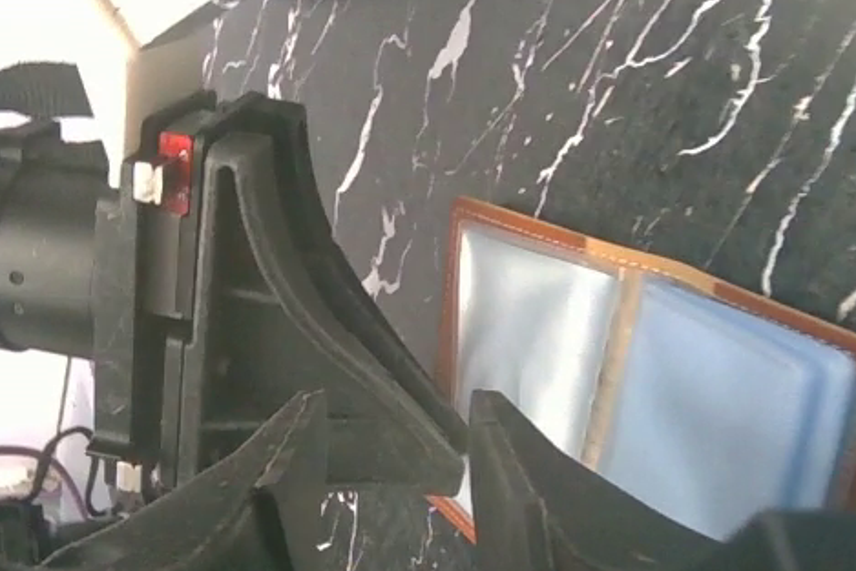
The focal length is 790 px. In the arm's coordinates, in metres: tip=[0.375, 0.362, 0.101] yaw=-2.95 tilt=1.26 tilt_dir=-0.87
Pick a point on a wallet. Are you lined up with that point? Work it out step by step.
Wallet: at (714, 396)
Where the gripper would land if lowered vertically: (621, 393)
Offset right in the picture ≈ 0.026 m
Offset up in the picture ≈ -0.001 m
Picture right, in the arm's axes = (cos(yaw), sin(yaw)) = (cos(-2.95), sin(-2.95)) = (-0.982, -0.190)
Picture up, in the arm's axes = (-sin(yaw), cos(yaw)) = (0.190, -0.982)
Move = offset right × picture right + offset up × picture up = 0.026 × (-0.982, -0.190) + (-0.001) × (0.190, -0.982) = (-0.026, -0.004) m
Target = tip + move = (0.375, 0.362) + (-0.026, -0.004) = (0.349, 0.358) m
Distance to move = √((-0.026)² + (-0.004)²) = 0.026 m
Lined up (within 0.02 m)? 0.026 ≥ 0.02, so no
